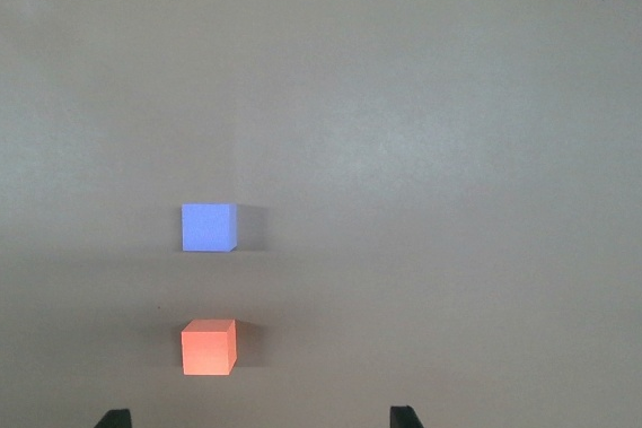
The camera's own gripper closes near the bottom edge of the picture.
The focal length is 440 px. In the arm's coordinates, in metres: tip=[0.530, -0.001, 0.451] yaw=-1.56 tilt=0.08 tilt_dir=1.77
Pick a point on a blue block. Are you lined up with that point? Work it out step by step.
Blue block: at (209, 223)
Going straight down, the gripper lands at: (305, 255)
Offset right in the picture ≈ -0.117 m
Offset up in the picture ≈ 0.051 m
Picture right, in the arm's axes = (cos(yaw), sin(yaw)) = (cos(-1.56), sin(-1.56)) = (0.011, -1.000)
Picture up, in the arm's axes = (-sin(yaw), cos(yaw)) = (1.000, 0.011)
Move = offset right × picture right + offset up × picture up = -0.117 × (0.011, -1.000) + 0.051 × (1.000, 0.011) = (0.050, 0.118) m
Target = tip + move = (0.530, -0.001) + (0.050, 0.118) = (0.580, 0.117) m
Distance to move = √(0.050² + 0.118²) = 0.128 m
Lined up (within 0.02 m)? 0.128 ≥ 0.02, so no
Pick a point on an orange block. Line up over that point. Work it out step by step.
Orange block: at (209, 339)
Going straight down, the gripper lands at: (305, 255)
Offset right in the picture ≈ -0.125 m
Offset up in the picture ≈ -0.103 m
Picture right, in the arm's axes = (cos(yaw), sin(yaw)) = (cos(-1.56), sin(-1.56)) = (0.011, -1.000)
Picture up, in the arm's axes = (-sin(yaw), cos(yaw)) = (1.000, 0.011)
Move = offset right × picture right + offset up × picture up = -0.125 × (0.011, -1.000) + (-0.103) × (1.000, 0.011) = (-0.104, 0.124) m
Target = tip + move = (0.530, -0.001) + (-0.104, 0.124) = (0.426, 0.123) m
Distance to move = √((-0.104)² + 0.124²) = 0.162 m
Lined up to begin with (within 0.02 m)? 0.162 ≥ 0.02, so no
